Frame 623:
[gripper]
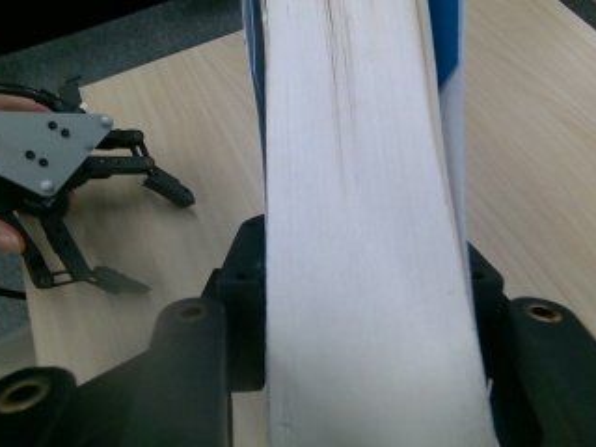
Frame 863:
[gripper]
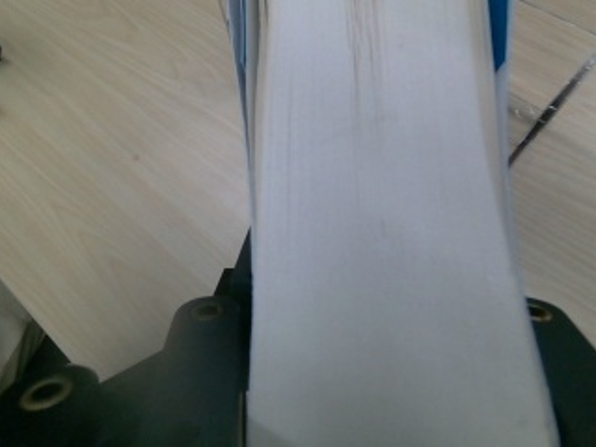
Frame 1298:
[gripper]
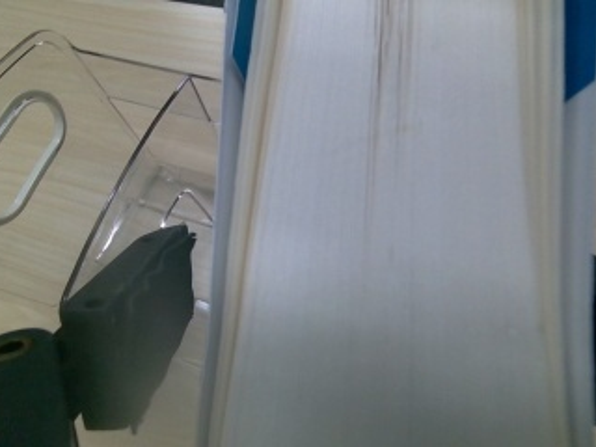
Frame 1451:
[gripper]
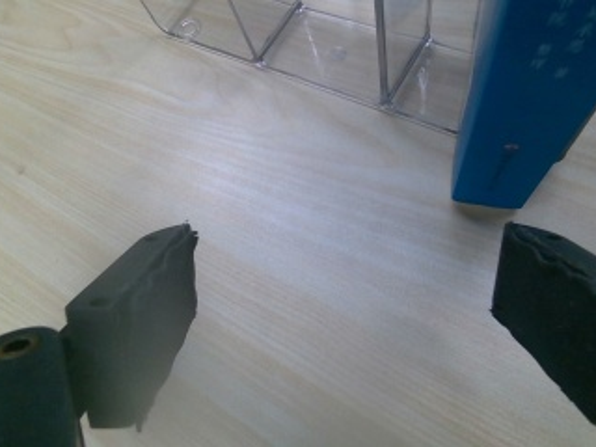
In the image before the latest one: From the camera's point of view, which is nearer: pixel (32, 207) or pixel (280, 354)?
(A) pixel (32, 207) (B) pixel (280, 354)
B
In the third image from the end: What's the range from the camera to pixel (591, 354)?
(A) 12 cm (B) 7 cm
B
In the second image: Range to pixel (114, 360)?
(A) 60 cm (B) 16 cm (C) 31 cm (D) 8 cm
C
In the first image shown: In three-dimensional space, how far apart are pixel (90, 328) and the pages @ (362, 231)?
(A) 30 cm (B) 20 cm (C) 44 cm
A
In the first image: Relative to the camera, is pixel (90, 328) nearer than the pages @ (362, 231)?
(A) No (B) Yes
A
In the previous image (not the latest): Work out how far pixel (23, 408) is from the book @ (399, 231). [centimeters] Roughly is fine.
6 cm
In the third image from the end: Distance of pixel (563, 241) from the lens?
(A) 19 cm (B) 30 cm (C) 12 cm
B
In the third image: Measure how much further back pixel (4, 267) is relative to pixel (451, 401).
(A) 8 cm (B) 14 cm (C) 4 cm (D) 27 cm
D
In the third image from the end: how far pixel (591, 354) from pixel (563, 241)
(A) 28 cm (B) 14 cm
A
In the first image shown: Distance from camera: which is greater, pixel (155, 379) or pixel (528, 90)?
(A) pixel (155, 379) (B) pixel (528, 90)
B
